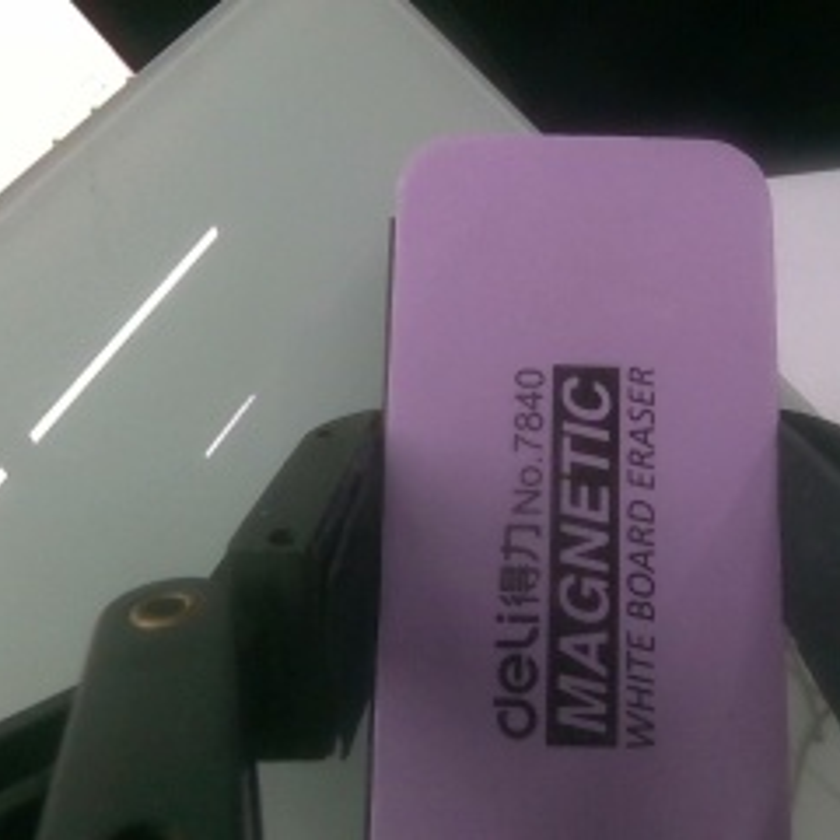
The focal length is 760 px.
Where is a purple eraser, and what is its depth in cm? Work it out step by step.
Location: (579, 645)
Edges: (386, 488), (775, 488)
Apparent size = 775 - 386 = 389 px
Physical size ≈ 4.3 cm
Depth = focal length × physical size / apparent size = 760 × 4.3 / 389 = 8.4 cm
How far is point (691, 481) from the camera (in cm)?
8.4
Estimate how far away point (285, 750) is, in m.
0.07
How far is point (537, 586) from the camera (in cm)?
8.0
